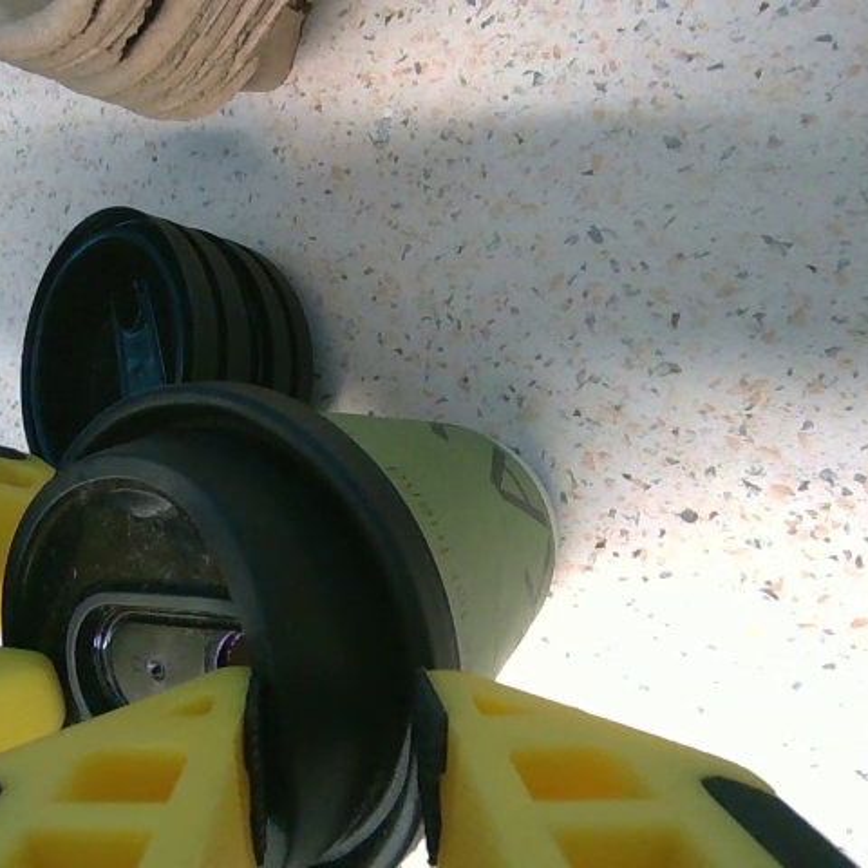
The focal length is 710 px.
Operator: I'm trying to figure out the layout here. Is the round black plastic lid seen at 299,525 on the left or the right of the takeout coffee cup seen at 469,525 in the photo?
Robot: left
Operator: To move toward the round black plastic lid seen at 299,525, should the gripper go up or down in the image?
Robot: up
